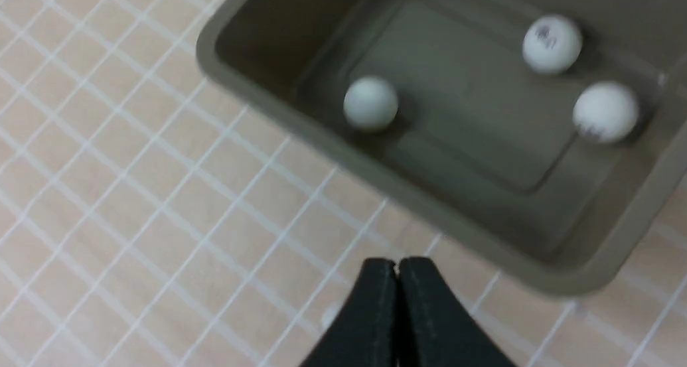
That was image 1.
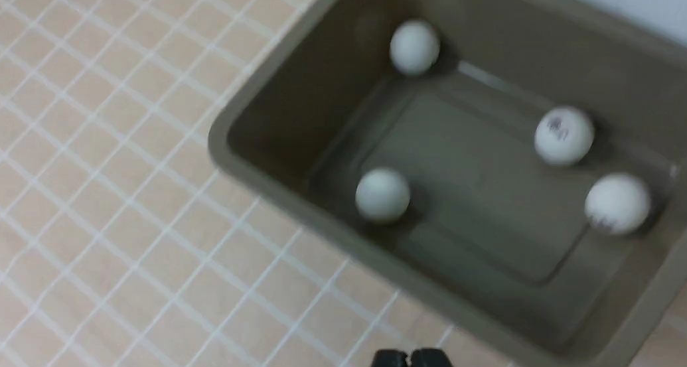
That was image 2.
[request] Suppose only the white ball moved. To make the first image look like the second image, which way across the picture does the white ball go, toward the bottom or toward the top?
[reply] toward the bottom
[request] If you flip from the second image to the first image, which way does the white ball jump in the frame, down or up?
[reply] up
